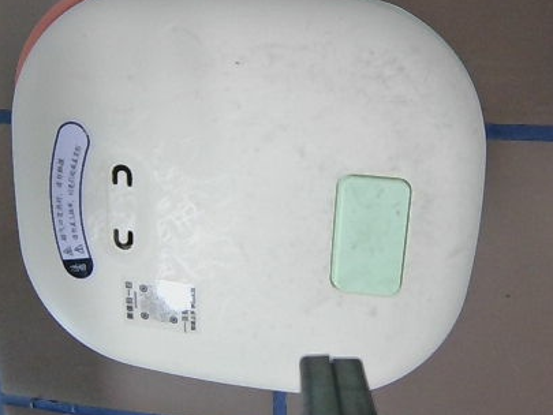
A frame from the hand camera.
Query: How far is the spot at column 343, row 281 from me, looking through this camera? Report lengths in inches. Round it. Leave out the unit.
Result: 9
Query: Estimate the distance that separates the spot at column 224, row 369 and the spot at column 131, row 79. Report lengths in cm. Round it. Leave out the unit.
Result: 12
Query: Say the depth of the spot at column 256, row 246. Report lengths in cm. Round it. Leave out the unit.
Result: 23
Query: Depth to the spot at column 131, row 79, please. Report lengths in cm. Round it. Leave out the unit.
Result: 23
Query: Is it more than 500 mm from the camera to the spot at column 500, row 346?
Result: No
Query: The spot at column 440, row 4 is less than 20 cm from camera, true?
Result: No
